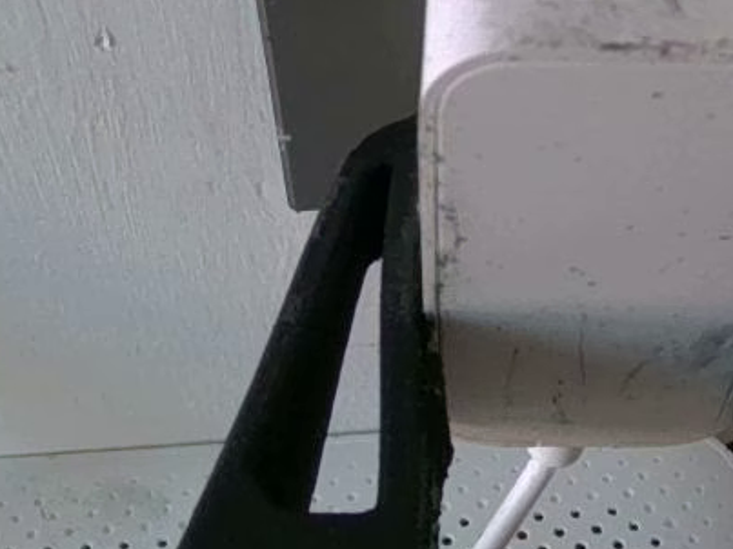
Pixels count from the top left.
**Depth ordering question: pixel (288,215) in front of pixel (250,13) relative to the camera?
[1] No
[2] Yes**
[1]

**Please tell me the depth of pixel (90,406) as seen from the camera.
[1] 11.1 centimetres
[2] 21.9 centimetres**
[2]

**Pixel (71,491) or pixel (715,28), which one's closer?
[1] pixel (71,491)
[2] pixel (715,28)**
[2]

**Which is farther from the spot the photo was taken from, pixel (164,177) or pixel (732,117)?
[1] pixel (732,117)
[2] pixel (164,177)**
[2]

